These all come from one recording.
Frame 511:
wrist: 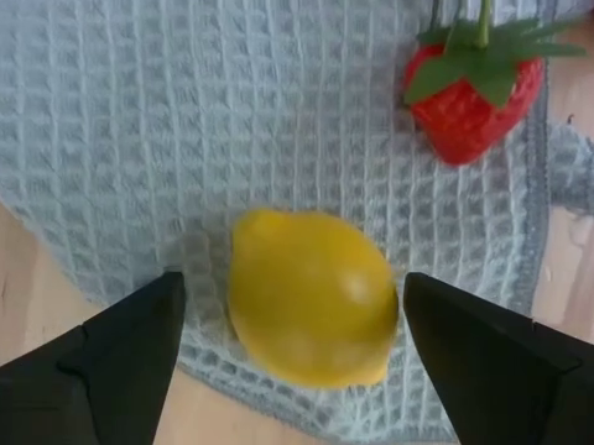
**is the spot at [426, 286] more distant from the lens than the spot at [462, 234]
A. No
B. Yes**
A

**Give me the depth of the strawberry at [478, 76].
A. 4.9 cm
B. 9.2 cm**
B

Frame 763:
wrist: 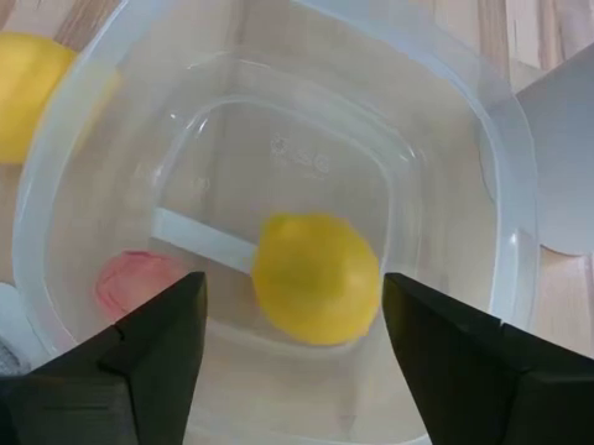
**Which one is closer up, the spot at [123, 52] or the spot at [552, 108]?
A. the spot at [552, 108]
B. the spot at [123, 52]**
B

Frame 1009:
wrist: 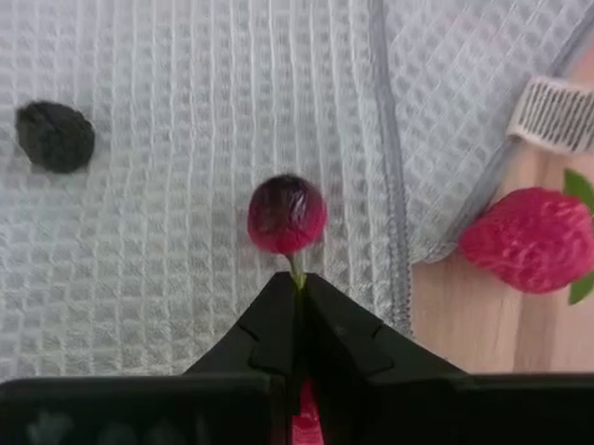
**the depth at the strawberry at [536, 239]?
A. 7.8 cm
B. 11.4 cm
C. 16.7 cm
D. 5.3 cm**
B

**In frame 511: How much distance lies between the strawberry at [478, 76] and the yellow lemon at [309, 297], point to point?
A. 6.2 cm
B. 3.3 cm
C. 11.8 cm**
A

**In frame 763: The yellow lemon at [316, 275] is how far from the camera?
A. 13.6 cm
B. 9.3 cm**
A

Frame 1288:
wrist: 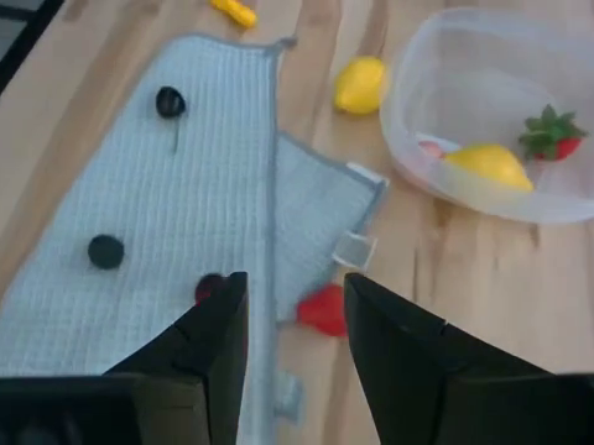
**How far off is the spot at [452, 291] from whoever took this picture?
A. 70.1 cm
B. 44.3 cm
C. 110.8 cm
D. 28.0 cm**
D

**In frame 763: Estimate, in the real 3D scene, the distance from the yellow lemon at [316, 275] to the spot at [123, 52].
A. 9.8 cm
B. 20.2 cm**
A

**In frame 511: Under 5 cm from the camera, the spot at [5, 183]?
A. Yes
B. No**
B

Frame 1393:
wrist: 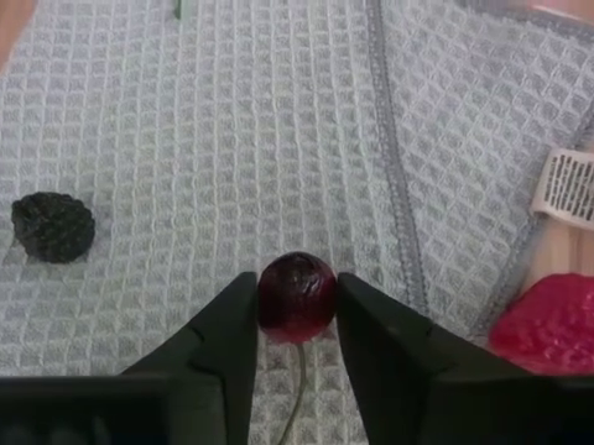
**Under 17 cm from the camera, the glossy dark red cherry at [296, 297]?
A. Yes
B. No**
A

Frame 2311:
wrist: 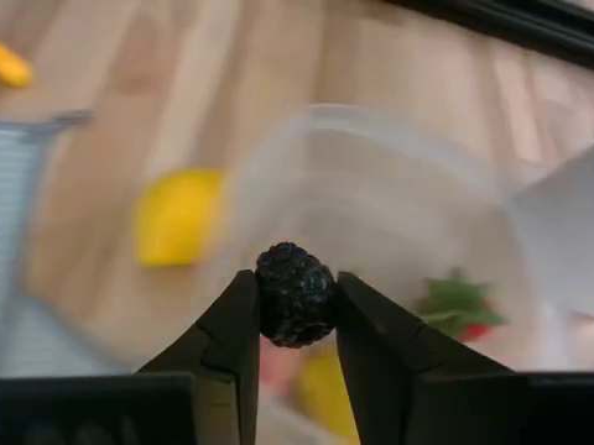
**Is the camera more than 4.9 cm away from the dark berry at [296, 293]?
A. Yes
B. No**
A

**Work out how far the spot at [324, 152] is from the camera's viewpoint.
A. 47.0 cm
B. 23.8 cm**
B

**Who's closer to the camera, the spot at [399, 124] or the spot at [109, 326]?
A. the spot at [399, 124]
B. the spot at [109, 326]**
B

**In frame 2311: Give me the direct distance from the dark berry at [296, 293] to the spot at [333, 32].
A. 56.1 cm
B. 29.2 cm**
B

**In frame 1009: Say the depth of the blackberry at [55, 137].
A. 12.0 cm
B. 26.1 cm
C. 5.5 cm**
A

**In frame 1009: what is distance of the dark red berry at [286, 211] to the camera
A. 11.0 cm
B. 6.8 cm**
A

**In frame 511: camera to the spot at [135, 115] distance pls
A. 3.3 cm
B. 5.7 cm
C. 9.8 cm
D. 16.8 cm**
C

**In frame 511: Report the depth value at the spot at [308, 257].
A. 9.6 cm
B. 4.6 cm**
A

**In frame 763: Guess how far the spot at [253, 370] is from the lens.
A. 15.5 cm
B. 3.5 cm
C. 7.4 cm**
A

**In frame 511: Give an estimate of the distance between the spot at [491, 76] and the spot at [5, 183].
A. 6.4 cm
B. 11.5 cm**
B

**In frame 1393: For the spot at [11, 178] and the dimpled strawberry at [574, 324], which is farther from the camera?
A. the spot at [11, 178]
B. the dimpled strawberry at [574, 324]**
A

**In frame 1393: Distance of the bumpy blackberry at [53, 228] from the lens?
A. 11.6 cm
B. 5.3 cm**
A

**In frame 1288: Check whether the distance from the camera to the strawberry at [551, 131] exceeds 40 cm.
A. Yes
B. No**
B

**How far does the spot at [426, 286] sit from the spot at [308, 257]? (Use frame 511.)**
3.0 cm

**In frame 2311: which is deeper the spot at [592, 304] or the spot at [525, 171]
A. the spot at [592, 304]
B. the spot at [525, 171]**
B

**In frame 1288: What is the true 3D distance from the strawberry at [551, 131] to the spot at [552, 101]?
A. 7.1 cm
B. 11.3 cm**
A

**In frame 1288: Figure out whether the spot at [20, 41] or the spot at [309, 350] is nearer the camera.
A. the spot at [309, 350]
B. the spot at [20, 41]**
A

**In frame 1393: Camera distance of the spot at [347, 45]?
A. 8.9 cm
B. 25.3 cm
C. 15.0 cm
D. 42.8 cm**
C

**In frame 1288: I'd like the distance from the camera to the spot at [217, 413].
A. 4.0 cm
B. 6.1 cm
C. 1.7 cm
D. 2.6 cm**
B

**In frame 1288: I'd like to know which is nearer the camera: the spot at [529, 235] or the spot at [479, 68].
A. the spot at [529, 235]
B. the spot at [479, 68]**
A

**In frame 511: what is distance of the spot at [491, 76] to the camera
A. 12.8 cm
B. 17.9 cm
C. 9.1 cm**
C

